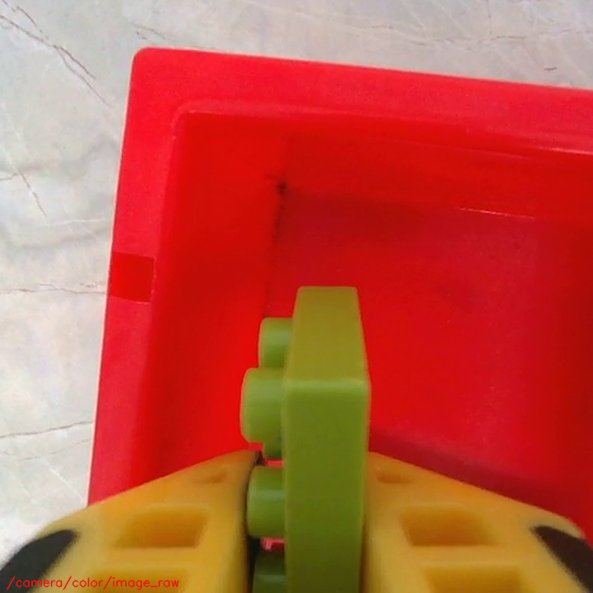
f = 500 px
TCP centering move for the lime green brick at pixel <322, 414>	right by 0.2 centimetres, up by 3.4 centimetres
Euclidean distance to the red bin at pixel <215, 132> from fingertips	6.2 centimetres
